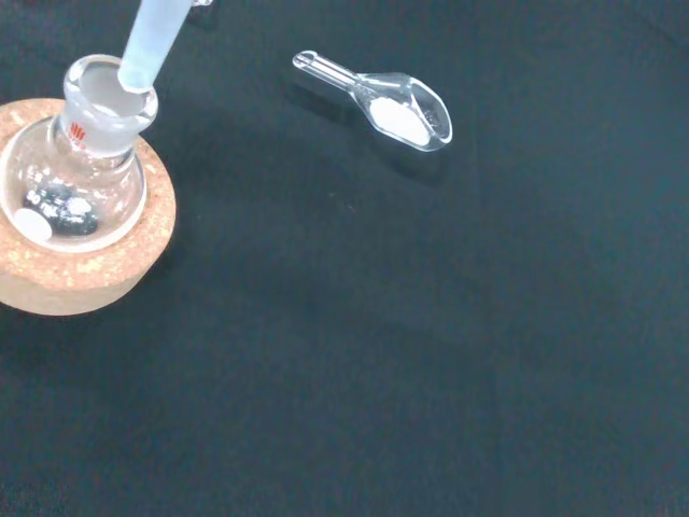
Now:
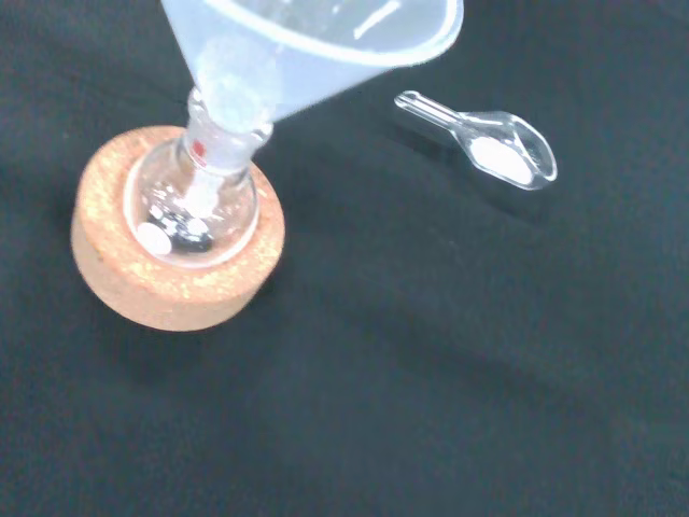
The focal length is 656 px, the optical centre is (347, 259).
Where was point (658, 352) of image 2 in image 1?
[542, 305]
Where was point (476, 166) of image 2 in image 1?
[375, 128]
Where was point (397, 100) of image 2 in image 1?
[295, 61]
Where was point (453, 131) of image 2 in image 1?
[352, 93]
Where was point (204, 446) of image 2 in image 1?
[98, 430]
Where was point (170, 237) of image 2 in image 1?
[50, 221]
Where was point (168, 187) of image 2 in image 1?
[45, 170]
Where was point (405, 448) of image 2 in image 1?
[304, 414]
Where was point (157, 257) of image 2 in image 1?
[37, 243]
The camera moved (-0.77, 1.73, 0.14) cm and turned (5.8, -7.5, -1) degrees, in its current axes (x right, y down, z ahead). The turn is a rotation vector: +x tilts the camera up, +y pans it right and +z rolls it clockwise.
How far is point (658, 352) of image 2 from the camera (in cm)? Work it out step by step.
Same point in image 1: (542, 305)
Lens distortion: small
Without the rotation = (542, 305) rotated by (-5.8, 7.5, 1) degrees = (642, 381)
Parallax in y = 381 - 352 = 29 px
Pixels from centre = 381 - 259 = 122 px
Depth = (focal length * move down - pixels from centre * move ahead) / parallax = (656 * 1.73 - 122 * 0.14) / 29 = (1134.88 - 17.08) / 29 = 1117.8 / 29 = 38.5 cm
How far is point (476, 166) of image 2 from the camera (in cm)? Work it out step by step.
Same point in image 1: (375, 128)
Lens distortion: small
Without the rotation = (375, 128) rotated by (-5.8, 7.5, 1) degrees = (463, 196)
Parallax in y = 196 - 166 = 30 px
Pixels from centre = 196 - 259 = -63 px
Depth = (focal length * move down - pixels from centre * move ahead) / parallax = (656 * 1.73 - (-63) * 0.14) / 30 = (1134.88 - (-8.82)) / 30 = 1143.7 / 30 = 38.1 cm
